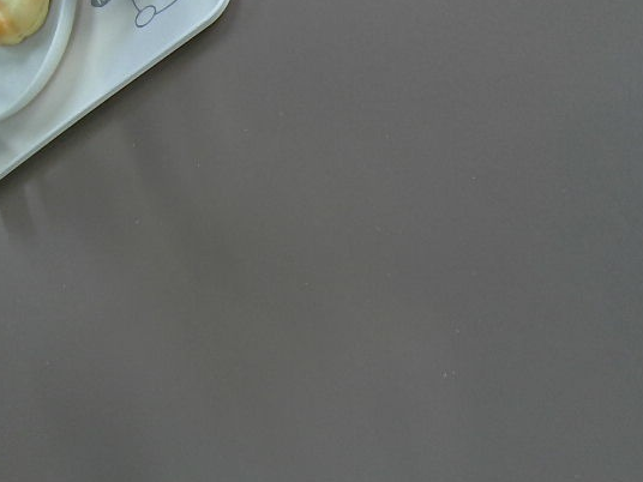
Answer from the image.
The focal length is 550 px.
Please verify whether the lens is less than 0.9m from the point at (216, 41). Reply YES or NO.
YES

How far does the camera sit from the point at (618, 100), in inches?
Looks like 11.0in.

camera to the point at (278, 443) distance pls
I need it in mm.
The point at (278, 443) sits about 348mm away.

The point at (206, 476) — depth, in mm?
368mm.

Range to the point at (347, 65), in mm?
333mm, roughly.

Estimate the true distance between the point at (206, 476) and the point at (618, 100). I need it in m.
Looks like 0.331m.

